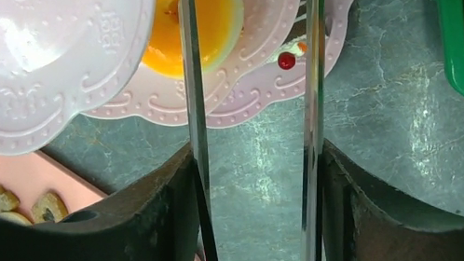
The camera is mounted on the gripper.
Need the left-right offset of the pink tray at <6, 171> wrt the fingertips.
Should be 31.0 centimetres left.

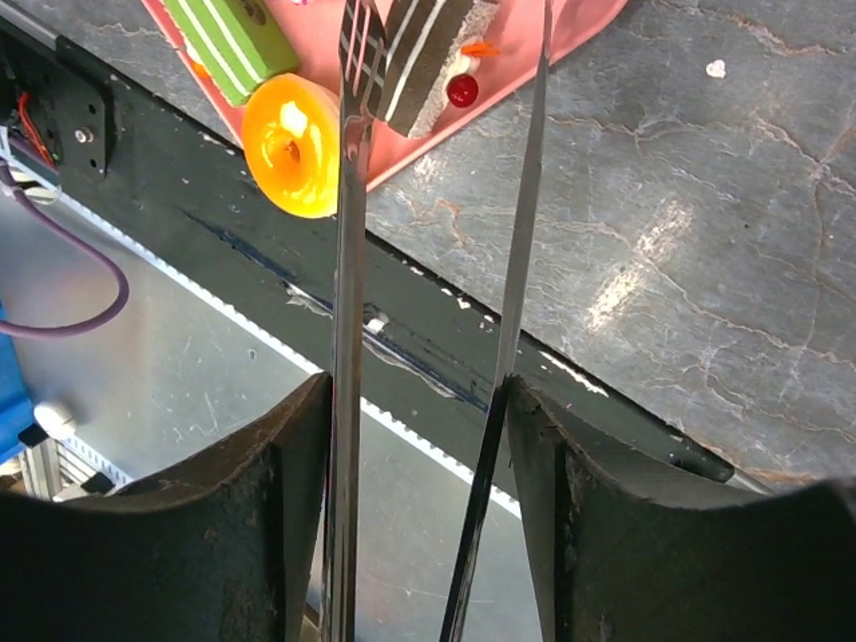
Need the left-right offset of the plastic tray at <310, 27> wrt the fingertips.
Should be 5.2 centimetres left.

